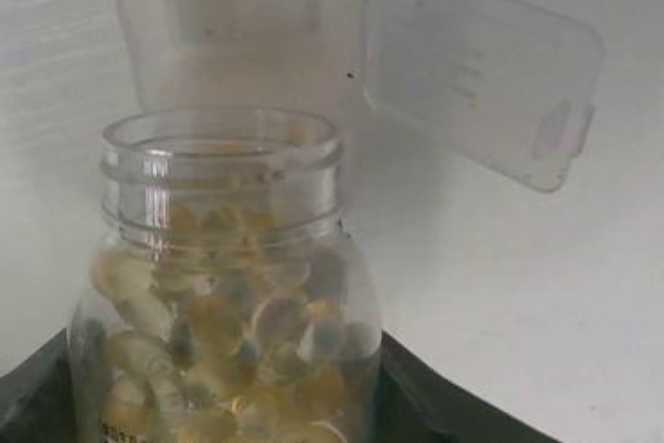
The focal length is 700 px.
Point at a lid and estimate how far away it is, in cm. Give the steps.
Position in the image: (477, 69)
Edges: (117, 5), (590, 102)
Size in pixels = √((590 - 117)² + (102 - 5)²) = 483 px
Real size ≈ 10.3 cm
Depth = focal length × real size / size in pixels = 700 × 10.3 / 483 = 14.9 cm
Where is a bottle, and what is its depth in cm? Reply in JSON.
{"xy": [225, 328], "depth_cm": 9.7}
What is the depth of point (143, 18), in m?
0.139
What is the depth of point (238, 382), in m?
0.098
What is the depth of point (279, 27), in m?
0.140
